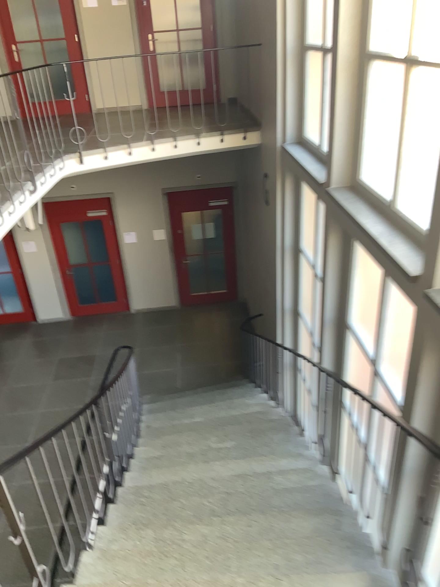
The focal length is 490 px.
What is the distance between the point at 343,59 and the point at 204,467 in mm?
3231

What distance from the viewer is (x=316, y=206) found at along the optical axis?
424 centimetres

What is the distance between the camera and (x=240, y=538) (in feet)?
9.37

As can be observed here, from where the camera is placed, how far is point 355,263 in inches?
149

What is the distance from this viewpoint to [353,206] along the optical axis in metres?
3.31

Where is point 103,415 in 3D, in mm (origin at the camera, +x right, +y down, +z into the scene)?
(-813, 850, 3398)

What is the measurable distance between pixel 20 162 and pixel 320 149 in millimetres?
2648

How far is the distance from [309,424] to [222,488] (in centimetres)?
126

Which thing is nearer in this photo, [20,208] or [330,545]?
[330,545]

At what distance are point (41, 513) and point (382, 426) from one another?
1.72 meters

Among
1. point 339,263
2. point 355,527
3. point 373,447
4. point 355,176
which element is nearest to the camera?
point 373,447

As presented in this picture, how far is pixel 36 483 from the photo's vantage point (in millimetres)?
2201

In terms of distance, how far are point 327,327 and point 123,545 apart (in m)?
2.43

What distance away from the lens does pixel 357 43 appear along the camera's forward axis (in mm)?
3240

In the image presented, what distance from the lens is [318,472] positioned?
12.2 ft

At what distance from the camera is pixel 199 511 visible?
3.24 meters

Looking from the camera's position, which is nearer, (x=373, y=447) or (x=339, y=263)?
(x=373, y=447)

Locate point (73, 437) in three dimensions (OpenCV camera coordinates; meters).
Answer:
(-0.84, 0.83, 2.80)

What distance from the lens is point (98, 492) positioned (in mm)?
3137

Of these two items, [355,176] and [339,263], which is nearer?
[355,176]

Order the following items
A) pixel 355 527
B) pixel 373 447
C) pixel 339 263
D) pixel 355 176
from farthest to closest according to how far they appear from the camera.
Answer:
pixel 339 263, pixel 355 176, pixel 355 527, pixel 373 447

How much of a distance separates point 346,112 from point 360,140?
23cm

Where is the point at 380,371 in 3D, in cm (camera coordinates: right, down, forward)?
(112, 56, 345)
